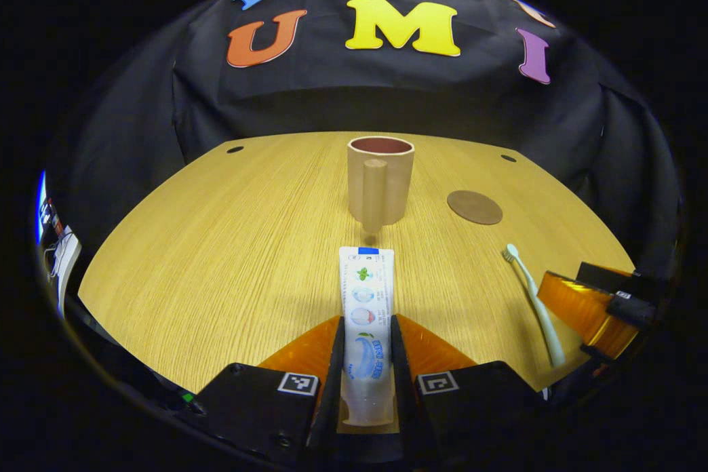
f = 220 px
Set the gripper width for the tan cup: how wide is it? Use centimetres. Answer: 6.3 cm.
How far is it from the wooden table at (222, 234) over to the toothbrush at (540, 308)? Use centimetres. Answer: 36.7 cm.
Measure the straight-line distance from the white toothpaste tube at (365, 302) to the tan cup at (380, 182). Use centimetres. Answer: 11.0 cm.
